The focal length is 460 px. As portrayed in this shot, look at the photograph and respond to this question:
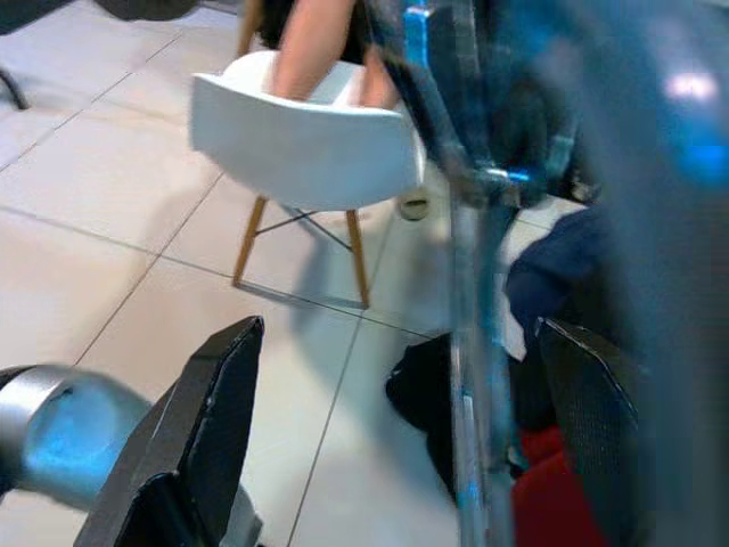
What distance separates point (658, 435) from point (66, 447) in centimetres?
36.6

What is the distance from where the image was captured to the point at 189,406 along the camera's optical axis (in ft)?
0.254

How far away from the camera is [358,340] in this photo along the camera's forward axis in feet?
3.749

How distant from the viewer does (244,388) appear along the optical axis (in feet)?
0.302

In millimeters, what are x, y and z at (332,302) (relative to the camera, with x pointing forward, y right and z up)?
(1206, -85, -95)

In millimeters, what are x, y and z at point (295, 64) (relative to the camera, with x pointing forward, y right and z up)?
(826, -123, 359)

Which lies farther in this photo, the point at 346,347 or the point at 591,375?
the point at 346,347

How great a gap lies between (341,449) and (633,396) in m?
0.949

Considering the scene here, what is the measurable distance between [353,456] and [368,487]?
66 mm

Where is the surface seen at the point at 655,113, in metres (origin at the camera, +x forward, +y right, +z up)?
(0.089, 0.056, 0.029)

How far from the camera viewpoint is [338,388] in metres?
1.043

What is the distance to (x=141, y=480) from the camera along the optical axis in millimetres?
66

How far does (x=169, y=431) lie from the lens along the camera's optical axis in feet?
0.242

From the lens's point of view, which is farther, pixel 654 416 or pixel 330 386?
pixel 330 386

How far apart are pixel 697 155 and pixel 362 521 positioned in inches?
36.55

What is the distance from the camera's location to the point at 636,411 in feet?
0.231

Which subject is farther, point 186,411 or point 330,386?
point 330,386

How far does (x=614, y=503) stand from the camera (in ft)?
0.244

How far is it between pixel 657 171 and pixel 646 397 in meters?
0.043

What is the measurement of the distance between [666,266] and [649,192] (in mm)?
15

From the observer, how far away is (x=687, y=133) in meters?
0.084
